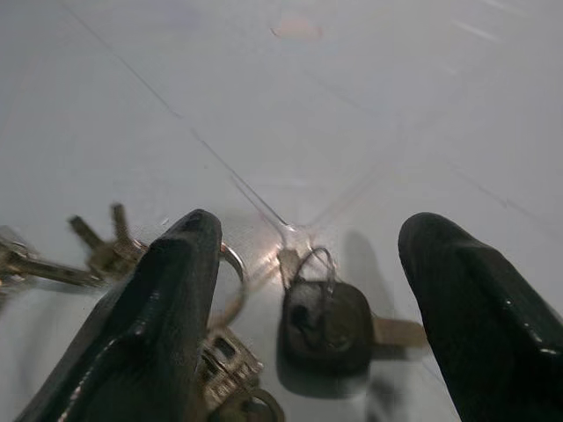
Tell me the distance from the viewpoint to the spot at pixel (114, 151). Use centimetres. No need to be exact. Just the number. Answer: 18
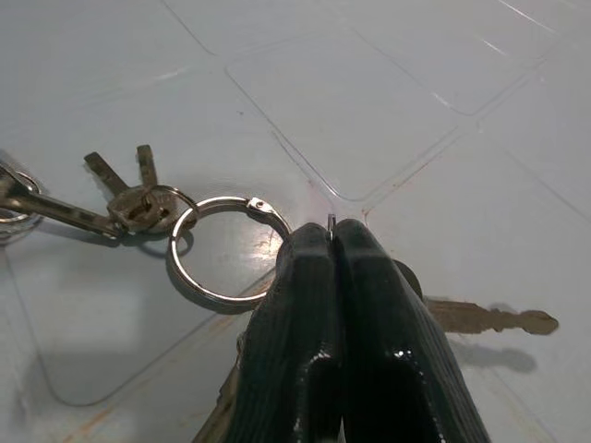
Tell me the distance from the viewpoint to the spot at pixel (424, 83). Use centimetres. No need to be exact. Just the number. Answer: 21
